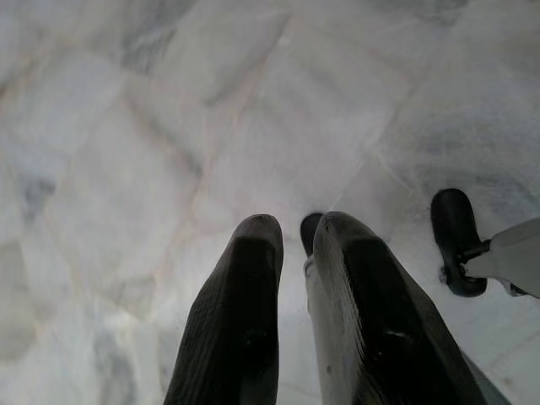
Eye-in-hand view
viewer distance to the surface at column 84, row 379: 72.7 cm
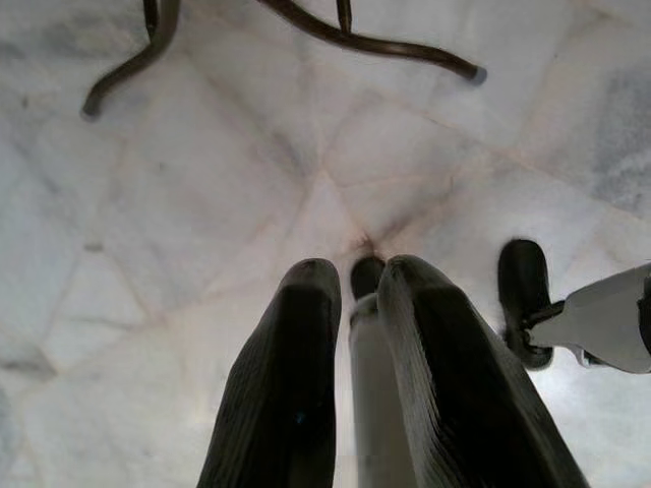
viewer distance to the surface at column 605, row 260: 61.6 cm
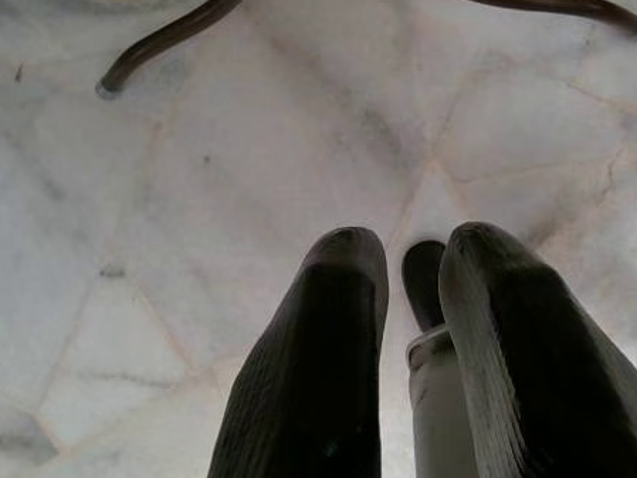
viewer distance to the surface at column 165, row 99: 70.7 cm
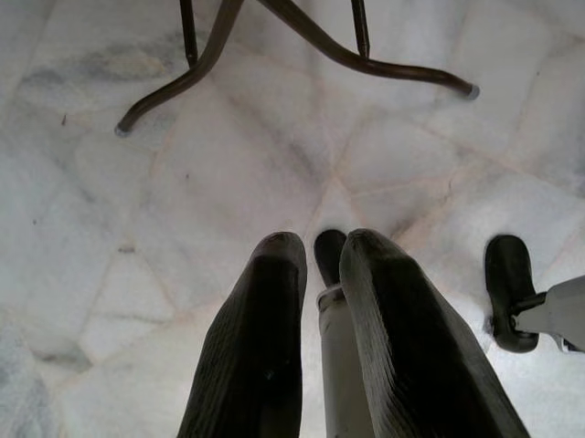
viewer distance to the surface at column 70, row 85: 71.3 cm
